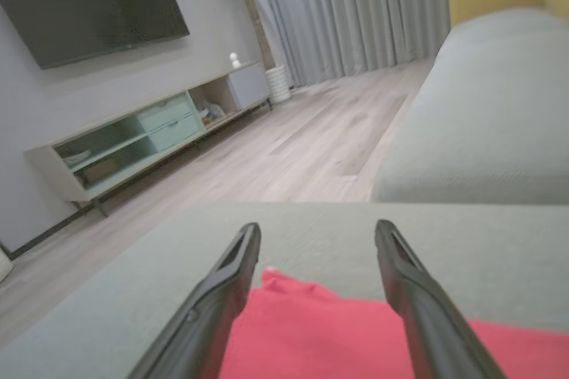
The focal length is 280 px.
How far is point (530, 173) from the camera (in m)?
0.386
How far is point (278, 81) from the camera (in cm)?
310.9
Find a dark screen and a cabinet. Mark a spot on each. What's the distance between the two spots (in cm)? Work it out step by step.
Dark screen: at (88, 18), depth: about 177.3 cm
Cabinet: at (145, 134), depth: about 188.0 cm
Offset in the image plane: about 81.7 cm
Depth offset = 188.0 - 177.3 = 10.7 cm
Distance = sqrt(offset in the image plane^2 + depth offset^2) = sqrt(81.7^2 + 10.7^2) = 82.4 cm
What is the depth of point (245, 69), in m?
2.605
